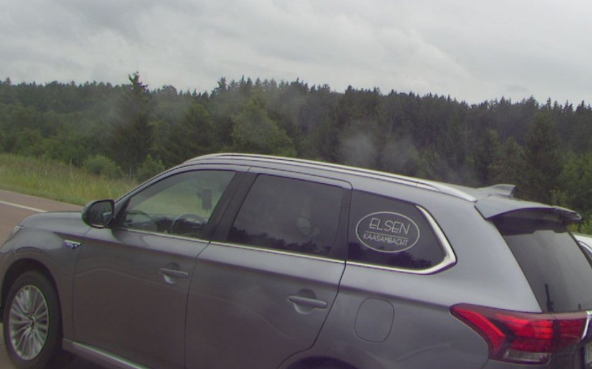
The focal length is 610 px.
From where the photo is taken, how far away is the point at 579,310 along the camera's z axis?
2.22 m

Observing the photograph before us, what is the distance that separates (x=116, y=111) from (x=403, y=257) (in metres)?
77.0

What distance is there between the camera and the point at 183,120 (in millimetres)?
76952

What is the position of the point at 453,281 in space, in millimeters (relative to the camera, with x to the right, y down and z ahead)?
(698, 414, 2652)

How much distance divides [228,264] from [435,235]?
125 centimetres

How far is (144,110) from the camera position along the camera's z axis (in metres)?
78.9

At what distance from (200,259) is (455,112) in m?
56.9

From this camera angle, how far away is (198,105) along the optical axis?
273ft

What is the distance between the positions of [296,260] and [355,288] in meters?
0.56

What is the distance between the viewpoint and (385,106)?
5534 centimetres

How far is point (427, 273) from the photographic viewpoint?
2708 millimetres

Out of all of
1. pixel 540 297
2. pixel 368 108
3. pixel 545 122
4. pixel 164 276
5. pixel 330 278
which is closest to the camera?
pixel 540 297

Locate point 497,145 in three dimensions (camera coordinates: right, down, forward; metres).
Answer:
(23.76, -4.52, 70.31)

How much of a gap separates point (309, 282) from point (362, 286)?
0.32 meters

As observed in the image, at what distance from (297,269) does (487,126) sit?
238 feet

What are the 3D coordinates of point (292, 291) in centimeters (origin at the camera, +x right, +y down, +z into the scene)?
(-1, 50, 304)

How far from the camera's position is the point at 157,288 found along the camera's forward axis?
3737mm

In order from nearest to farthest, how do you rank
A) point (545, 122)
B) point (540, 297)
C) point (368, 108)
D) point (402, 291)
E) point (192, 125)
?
point (540, 297) → point (402, 291) → point (545, 122) → point (368, 108) → point (192, 125)

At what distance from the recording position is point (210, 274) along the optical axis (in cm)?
352

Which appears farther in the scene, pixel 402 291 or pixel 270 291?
pixel 270 291

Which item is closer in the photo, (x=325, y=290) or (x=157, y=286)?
(x=325, y=290)

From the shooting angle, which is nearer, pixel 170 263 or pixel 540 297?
pixel 540 297

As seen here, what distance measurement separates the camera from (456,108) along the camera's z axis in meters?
57.7
